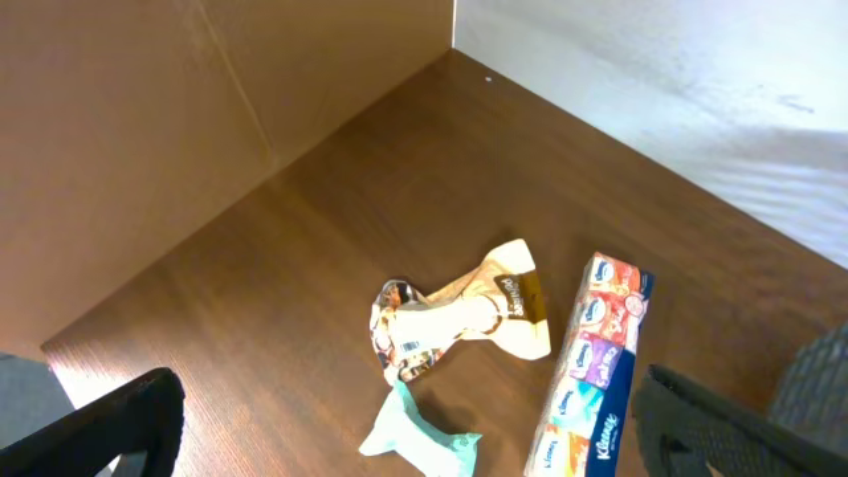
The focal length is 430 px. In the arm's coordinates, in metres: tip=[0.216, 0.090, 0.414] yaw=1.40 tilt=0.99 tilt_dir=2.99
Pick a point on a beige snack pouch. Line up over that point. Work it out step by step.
Beige snack pouch: pixel (486, 306)
Going straight down, the gripper lands at: (430, 473)
Error right in the image ≈ 0.067 m
Error up in the image ≈ 0.177 m
Image right, in the arm's axes = (cos(yaw), sin(yaw)) = (cos(1.40), sin(1.40)) = (0.170, 0.985)
Image up, in the arm's axes = (-sin(yaw), cos(yaw)) = (-0.985, 0.170)
Move = error right * image right + error up * image up = 0.067 * (0.170, 0.985) + 0.177 * (-0.985, 0.170) = (-0.163, 0.096) m
New position = tip + move = (0.216, 0.090) + (-0.163, 0.096) = (0.053, 0.186) m
Length of the move = sqrt((-0.163)^2 + 0.096^2) = 0.189 m
Lined up to begin with (within 0.02 m)? 0.189 >= 0.02, so no
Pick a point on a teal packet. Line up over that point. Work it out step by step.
Teal packet: pixel (440, 452)
Going straight down, the gripper lands at: (430, 473)
Error right in the image ≈ 0.010 m
Error up in the image ≈ 0.017 m
Image right, in the arm's axes = (cos(yaw), sin(yaw)) = (cos(1.40), sin(1.40)) = (0.170, 0.985)
Image up, in the arm's axes = (-sin(yaw), cos(yaw)) = (-0.985, 0.170)
Move = error right * image right + error up * image up = 0.010 * (0.170, 0.985) + 0.017 * (-0.985, 0.170) = (-0.015, 0.013) m
New position = tip + move = (0.216, 0.090) + (-0.015, 0.013) = (0.201, 0.103) m
Length of the move = sqrt((-0.015)^2 + 0.013^2) = 0.01985 m
Lined up to begin with (within 0.02 m)? 0.01985 < 0.02, so yes
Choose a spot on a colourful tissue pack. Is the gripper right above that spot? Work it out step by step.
Colourful tissue pack: pixel (581, 424)
Going straight down, the gripper lands at: (430, 473)
Error right in the image ≈ 0.152 m
Error up in the image ≈ 0.043 m
Image right, in the arm's axes = (cos(yaw), sin(yaw)) = (cos(1.40), sin(1.40)) = (0.170, 0.985)
Image up, in the arm's axes = (-sin(yaw), cos(yaw)) = (-0.985, 0.170)
Move = error right * image right + error up * image up = 0.152 * (0.170, 0.985) + 0.043 * (-0.985, 0.170) = (-0.017, 0.157) m
New position = tip + move = (0.216, 0.090) + (-0.017, 0.157) = (0.199, 0.247) m
Length of the move = sqrt((-0.017)^2 + 0.157^2) = 0.158 m
Lined up (within 0.02 m)? 0.158 >= 0.02, so no
